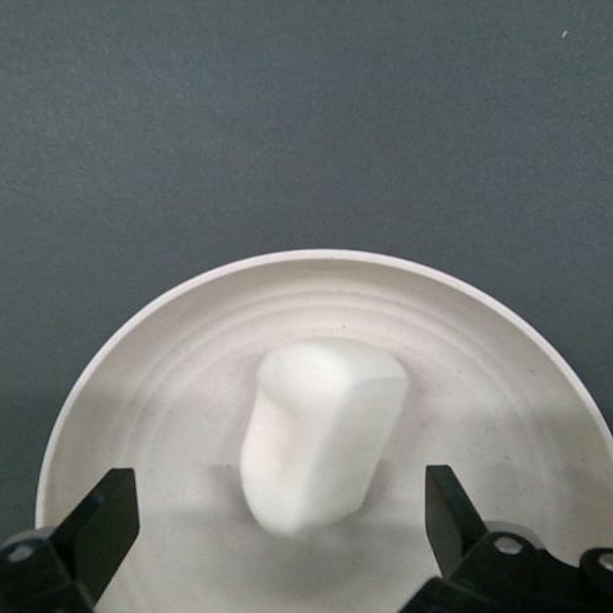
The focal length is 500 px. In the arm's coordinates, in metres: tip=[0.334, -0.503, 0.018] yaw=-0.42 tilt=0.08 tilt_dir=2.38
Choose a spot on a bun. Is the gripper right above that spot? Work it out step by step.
Bun: at (321, 437)
Spot straight below the gripper: (288, 483)
Offset right in the picture ≈ 0.012 m
Offset up in the picture ≈ 0.017 m
Picture right, in the arm's axes = (cos(yaw), sin(yaw)) = (cos(-0.42), sin(-0.42)) = (0.913, -0.408)
Picture up, in the arm's axes = (-sin(yaw), cos(yaw)) = (0.408, 0.913)
Move = offset right × picture right + offset up × picture up = 0.012 × (0.913, -0.408) + 0.017 × (0.408, 0.913) = (0.018, 0.011) m
New position = tip + move = (0.334, -0.503) + (0.018, 0.011) = (0.352, -0.492) m
Length of the move = √(0.018² + 0.011²) = 0.021 m
Lined up (within 0.02 m)? 0.021 ≥ 0.02, so no
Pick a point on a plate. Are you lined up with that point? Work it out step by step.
Plate: at (157, 372)
Spot straight below the gripper: (288, 483)
Offset right in the picture ≈ -0.047 m
Offset up in the picture ≈ 0.040 m
Picture right, in the arm's axes = (cos(yaw), sin(yaw)) = (cos(-0.42), sin(-0.42)) = (0.913, -0.408)
Picture up, in the arm's axes = (-sin(yaw), cos(yaw)) = (0.408, 0.913)
Move = offset right × picture right + offset up × picture up = -0.047 × (0.913, -0.408) + 0.040 × (0.408, 0.913) = (-0.027, 0.056) m
New position = tip + move = (0.334, -0.503) + (-0.027, 0.056) = (0.307, -0.447) m
Length of the move = √((-0.027)² + 0.056²) = 0.062 m
Lined up (within 0.02 m)? 0.062 ≥ 0.02, so no
